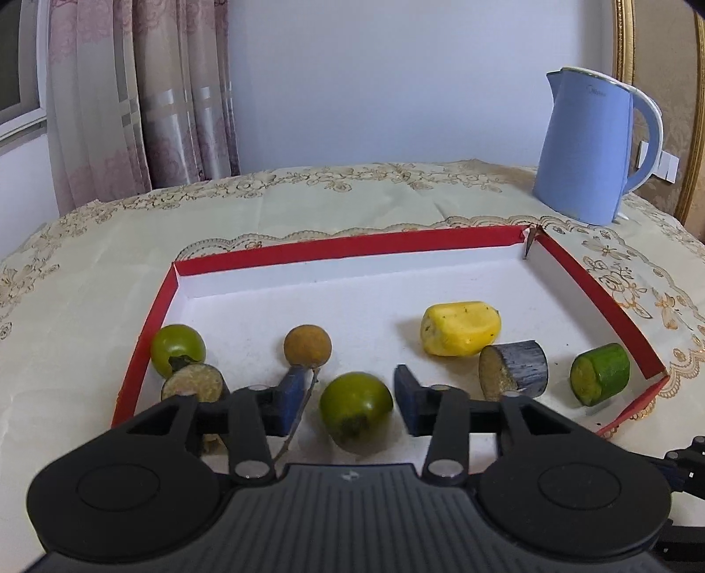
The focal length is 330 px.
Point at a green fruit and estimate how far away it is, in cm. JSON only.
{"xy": [356, 404], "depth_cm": 12.7}
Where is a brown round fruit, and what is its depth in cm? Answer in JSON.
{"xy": [306, 345], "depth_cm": 17.9}
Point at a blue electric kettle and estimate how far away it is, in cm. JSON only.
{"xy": [588, 146], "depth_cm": 34.3}
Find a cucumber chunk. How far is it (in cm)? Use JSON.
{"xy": [600, 373], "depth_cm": 14.1}
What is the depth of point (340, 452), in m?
0.15
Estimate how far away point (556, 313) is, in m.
0.23
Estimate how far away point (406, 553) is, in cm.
4.0
